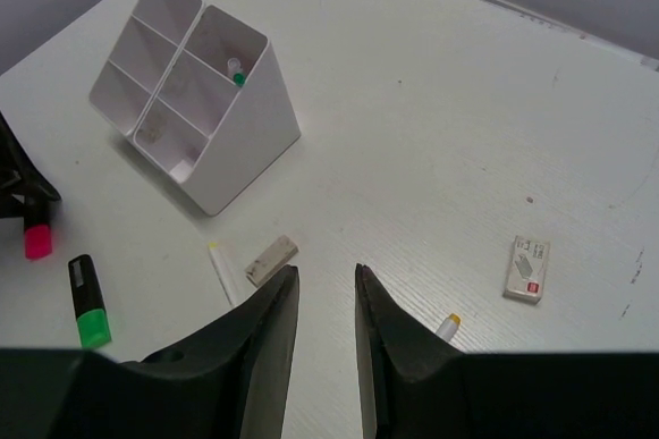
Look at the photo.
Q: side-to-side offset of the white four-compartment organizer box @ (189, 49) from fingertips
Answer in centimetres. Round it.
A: 15 centimetres left
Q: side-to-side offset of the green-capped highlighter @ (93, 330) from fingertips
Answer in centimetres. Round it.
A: 24 centimetres left
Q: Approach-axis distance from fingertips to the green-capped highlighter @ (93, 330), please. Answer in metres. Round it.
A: 0.11 metres
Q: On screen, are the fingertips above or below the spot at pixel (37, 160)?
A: below
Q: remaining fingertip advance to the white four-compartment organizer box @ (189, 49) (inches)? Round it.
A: 13 inches
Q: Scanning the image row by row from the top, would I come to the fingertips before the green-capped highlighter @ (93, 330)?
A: yes
